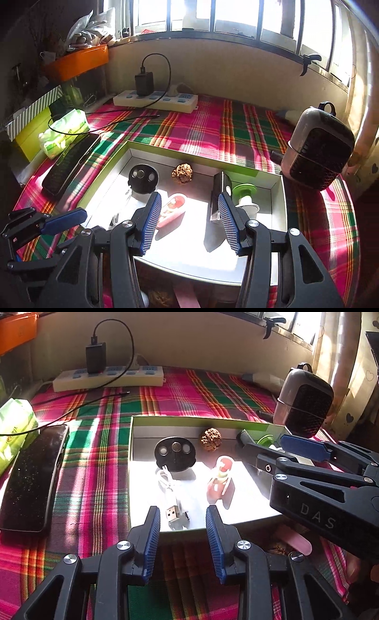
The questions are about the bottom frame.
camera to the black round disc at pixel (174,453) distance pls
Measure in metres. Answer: 0.202 metres.
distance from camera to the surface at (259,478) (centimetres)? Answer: 22.6 centimetres.
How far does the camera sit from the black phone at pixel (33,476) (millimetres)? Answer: 149 millimetres.
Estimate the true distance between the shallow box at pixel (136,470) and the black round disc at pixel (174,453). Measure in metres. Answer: 0.048 metres.
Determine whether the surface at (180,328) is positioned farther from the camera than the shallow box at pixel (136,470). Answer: Yes.
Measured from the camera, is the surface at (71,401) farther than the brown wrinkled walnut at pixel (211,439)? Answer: Yes.
